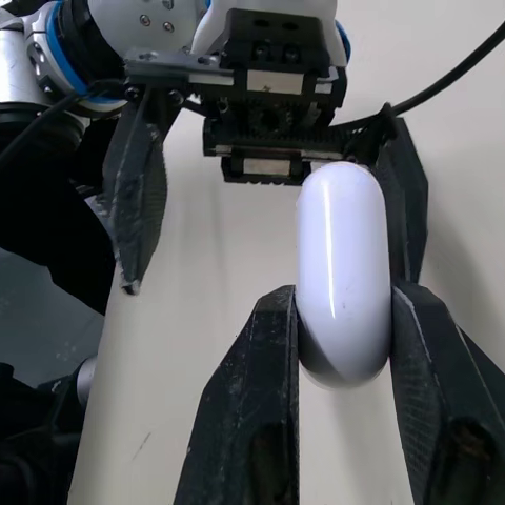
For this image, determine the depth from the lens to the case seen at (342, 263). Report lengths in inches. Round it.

Its depth is about 3 in.

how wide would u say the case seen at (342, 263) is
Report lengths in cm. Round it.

It's about 2 cm across.

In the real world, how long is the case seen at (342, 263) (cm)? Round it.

Roughly 5 cm at its longest.

